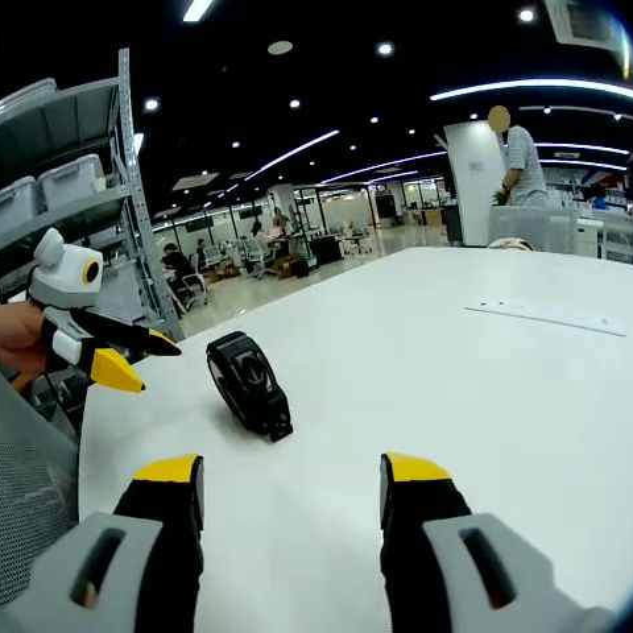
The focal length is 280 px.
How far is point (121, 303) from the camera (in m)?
1.027
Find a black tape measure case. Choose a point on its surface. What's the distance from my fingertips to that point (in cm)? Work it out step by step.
Where the fingertips would meet: pixel (301, 452), depth ≈ 12.5 cm
Black tape measure case: pixel (243, 375), depth ≈ 23.6 cm
Ahead = object depth - fingertip depth = 23.6 - 12.5 = 11.1 cm
Right of the fingertips ≈ -4.7 cm
Down from the fingertips ≈ -1.9 cm
Total distance = sqrt(ahead^2 + right^2 + down^2) = sqrt(11.1^2 + (-4.7)^2 + (-1.9)^2) = 12.2 cm
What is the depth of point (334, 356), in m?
0.365
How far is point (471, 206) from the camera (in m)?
3.997
